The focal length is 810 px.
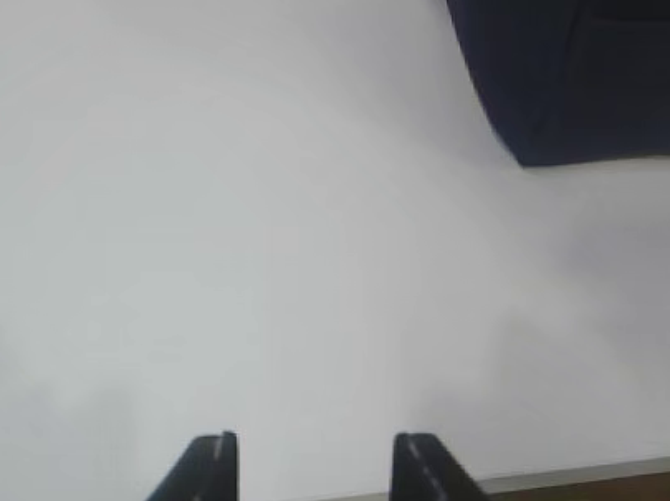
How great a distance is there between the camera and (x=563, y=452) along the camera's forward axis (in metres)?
0.34

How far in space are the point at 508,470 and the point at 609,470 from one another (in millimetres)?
43

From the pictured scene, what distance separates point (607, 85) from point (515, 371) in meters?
0.14

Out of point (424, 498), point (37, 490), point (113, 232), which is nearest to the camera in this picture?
point (424, 498)

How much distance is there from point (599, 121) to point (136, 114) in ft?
0.84

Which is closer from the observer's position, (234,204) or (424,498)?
(424,498)

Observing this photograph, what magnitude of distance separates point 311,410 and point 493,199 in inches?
6.05

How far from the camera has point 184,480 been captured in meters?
0.10

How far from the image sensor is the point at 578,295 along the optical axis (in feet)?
1.28

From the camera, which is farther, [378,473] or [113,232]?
[113,232]

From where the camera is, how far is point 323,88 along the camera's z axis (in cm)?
48.6

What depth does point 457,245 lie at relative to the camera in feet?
1.35

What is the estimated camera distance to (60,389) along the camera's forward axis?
36.2 cm

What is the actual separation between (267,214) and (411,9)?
191mm

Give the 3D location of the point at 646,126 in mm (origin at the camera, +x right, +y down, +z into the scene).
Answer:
(151, -60, 409)

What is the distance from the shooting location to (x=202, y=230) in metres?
0.42

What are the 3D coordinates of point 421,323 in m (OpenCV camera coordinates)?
(0.040, 0.034, 0.382)

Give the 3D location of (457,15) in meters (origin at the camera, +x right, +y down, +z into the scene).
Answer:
(0.073, -0.141, 0.500)

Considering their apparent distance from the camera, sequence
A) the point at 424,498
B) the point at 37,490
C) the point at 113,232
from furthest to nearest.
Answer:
1. the point at 113,232
2. the point at 37,490
3. the point at 424,498

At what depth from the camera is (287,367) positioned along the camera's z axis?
36.8 centimetres

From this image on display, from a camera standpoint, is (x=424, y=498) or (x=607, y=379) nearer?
(x=424, y=498)

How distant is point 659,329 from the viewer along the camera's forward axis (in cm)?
37.7

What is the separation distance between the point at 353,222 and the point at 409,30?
16.1cm
